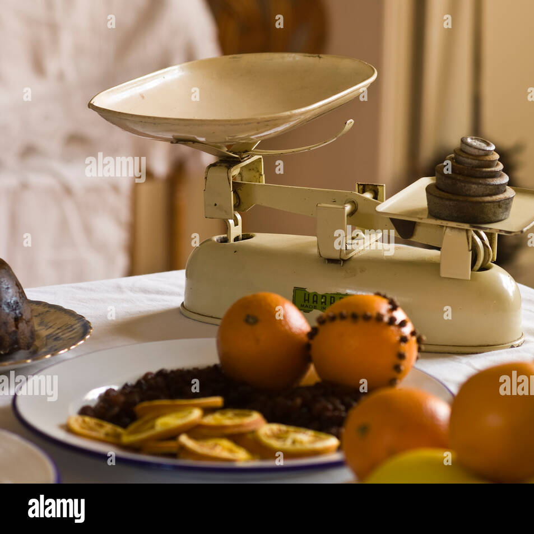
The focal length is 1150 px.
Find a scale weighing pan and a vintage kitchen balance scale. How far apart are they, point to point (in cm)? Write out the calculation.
Scale weighing pan: at (233, 97), depth ~ 102.6 cm
Vintage kitchen balance scale: at (318, 261), depth ~ 96.0 cm
Gap across the image ~ 16.6 cm
Depth gap = 102.6 - 96.0 = 6.6 cm
Straight-line distance = sqrt(gap across the image**2 + depth gap**2) = sqrt(16.6**2 + 6.6**2) = 17.9 cm
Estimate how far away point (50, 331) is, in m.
0.864
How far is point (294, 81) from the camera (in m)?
1.025
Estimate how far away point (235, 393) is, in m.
0.729
